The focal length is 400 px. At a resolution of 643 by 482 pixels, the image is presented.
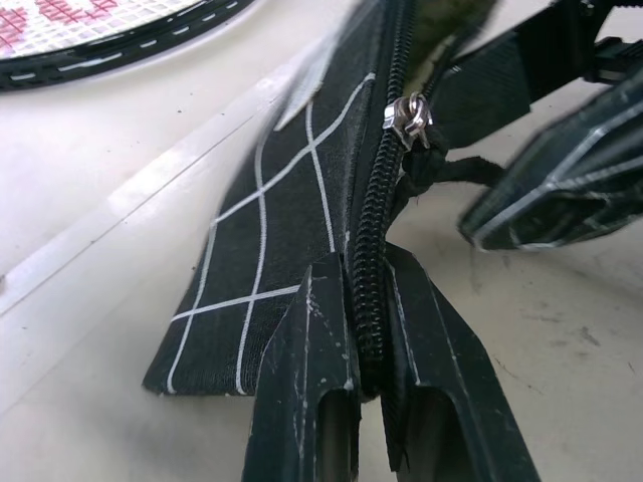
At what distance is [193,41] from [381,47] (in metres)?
0.26

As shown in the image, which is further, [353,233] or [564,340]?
[564,340]

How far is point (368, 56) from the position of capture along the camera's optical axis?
0.11 meters

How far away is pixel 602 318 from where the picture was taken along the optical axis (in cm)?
15.7

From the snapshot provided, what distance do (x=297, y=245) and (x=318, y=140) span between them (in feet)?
0.12

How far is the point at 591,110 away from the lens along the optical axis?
84mm

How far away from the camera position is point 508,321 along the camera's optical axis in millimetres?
157

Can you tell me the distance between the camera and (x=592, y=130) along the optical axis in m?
0.08

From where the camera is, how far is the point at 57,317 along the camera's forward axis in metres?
0.17

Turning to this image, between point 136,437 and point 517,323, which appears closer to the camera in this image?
point 136,437

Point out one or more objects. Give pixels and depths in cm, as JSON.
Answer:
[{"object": "slider", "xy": [407, 112], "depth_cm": 8.4}]

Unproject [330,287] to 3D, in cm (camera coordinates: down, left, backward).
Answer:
(0.8, -0.2, -7.2)

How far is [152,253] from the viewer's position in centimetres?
18.4

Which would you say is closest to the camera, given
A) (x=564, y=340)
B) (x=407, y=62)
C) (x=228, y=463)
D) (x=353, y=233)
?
(x=353, y=233)

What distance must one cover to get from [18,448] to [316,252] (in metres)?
0.13

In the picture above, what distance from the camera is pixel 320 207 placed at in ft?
0.38

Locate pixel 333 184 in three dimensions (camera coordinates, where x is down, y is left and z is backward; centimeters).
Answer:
(-1.6, -0.3, -11.2)

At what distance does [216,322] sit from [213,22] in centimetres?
27.2
